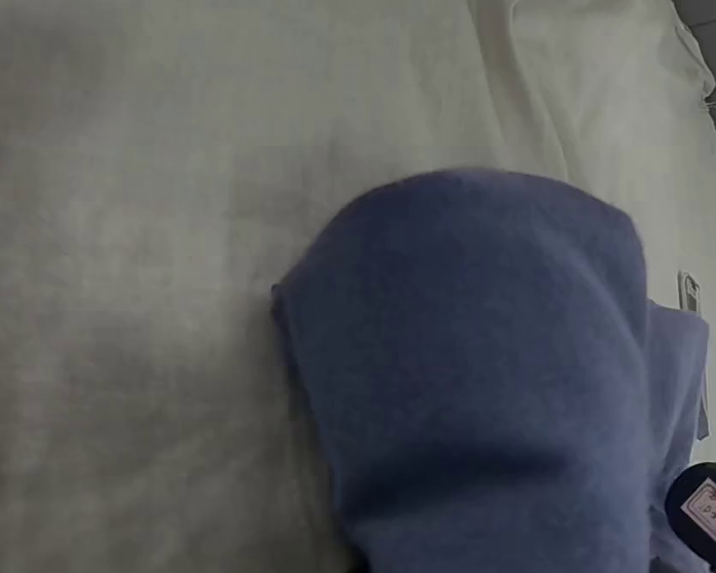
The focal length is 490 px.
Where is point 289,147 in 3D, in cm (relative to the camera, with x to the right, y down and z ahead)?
(-1.5, -2.7, 9.7)

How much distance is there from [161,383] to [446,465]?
4.6 centimetres

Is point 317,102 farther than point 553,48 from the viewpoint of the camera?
No

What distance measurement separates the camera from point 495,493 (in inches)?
2.71

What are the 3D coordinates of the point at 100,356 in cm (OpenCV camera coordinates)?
(-3.8, 0.9, 6.6)

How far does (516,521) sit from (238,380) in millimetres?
51

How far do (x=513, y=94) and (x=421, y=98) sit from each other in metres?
0.06

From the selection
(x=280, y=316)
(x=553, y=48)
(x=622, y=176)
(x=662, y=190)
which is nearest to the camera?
(x=280, y=316)

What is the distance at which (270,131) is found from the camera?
0.09m

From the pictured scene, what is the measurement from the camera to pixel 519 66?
0.17 meters

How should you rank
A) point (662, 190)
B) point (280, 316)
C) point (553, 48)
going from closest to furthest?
point (280, 316) < point (553, 48) < point (662, 190)

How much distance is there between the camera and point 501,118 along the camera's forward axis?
161 millimetres

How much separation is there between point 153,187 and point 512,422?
68 mm

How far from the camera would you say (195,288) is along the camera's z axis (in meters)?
0.08

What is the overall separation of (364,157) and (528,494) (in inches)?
3.14

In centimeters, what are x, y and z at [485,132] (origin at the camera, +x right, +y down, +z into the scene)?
(3.9, -5.1, 15.1)

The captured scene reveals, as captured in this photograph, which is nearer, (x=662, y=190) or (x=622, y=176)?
(x=622, y=176)

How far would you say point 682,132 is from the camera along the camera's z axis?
1.538 feet

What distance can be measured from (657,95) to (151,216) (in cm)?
49.5

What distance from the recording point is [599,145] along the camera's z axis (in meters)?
0.24

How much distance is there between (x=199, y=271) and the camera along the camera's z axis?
8.0 cm

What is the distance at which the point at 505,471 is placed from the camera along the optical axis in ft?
0.23

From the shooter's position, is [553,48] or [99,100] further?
[553,48]
